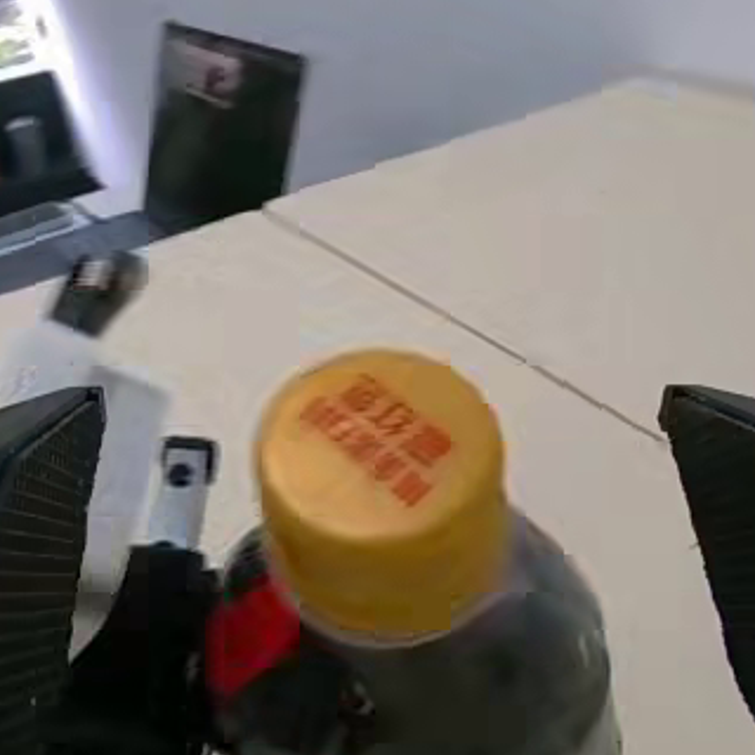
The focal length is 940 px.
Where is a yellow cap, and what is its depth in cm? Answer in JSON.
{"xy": [381, 447], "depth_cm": 9.5}
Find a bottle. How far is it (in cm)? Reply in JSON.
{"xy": [411, 635], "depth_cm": 9.9}
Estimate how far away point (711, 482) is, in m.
0.10
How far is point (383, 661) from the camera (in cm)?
11.3
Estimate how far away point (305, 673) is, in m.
0.12
